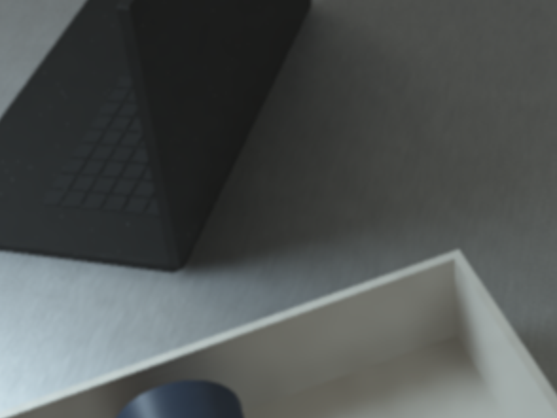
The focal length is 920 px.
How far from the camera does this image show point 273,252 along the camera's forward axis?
2.219 ft

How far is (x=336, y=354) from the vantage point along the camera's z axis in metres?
0.567

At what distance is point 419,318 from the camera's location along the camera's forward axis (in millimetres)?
570

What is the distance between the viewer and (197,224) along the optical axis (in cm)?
69.0

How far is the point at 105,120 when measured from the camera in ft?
2.652

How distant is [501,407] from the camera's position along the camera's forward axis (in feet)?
1.800

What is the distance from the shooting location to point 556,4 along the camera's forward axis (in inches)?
32.87

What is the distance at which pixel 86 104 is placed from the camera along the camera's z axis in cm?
83.2
